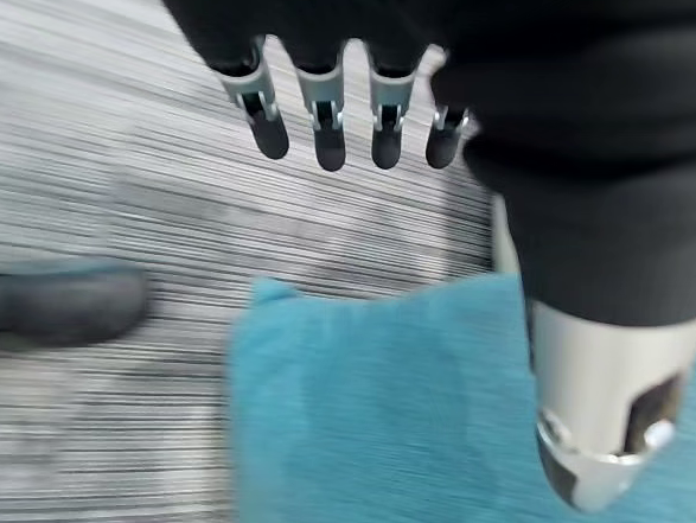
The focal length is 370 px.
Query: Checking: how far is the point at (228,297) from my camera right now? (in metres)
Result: 0.446 m
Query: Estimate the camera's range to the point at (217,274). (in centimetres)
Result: 45.1 cm
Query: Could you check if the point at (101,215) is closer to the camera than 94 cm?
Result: yes
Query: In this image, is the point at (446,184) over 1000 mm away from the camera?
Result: no
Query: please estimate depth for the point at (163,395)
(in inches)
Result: 15.8 in
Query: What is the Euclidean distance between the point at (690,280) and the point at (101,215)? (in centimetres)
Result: 49.1 cm
